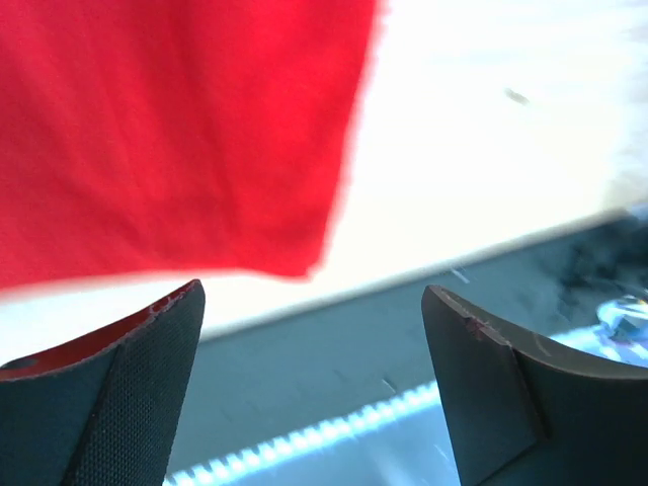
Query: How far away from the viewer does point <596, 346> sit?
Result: 0.349 m
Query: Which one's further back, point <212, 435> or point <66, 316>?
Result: point <212, 435>
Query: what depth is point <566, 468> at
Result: 0.069 m
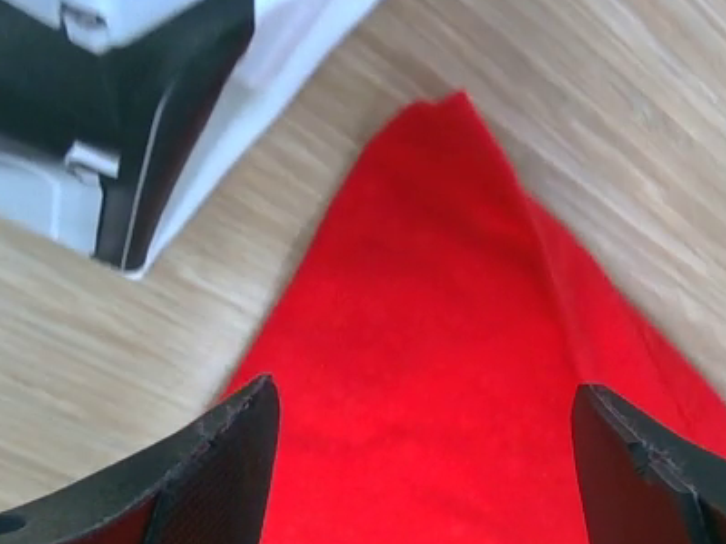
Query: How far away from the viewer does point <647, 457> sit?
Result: 0.097 m
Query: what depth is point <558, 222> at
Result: 0.185 m
